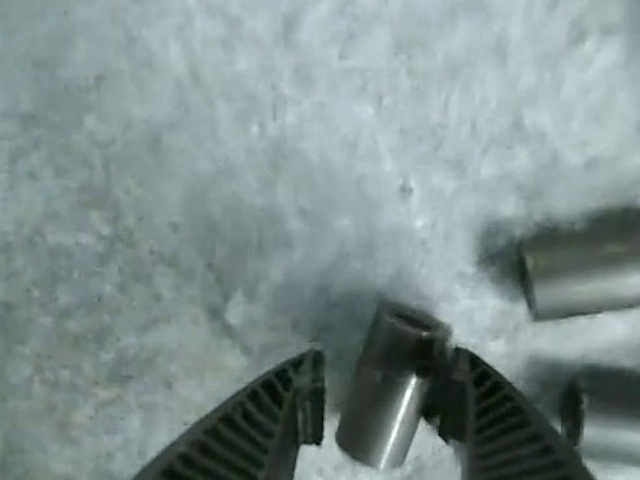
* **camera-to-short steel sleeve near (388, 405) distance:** 12cm.
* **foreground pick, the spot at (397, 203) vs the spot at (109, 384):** The spot at (397, 203).
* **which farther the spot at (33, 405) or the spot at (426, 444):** The spot at (33, 405).
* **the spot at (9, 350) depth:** 16cm.
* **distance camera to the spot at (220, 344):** 15cm.
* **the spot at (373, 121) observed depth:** 14cm.
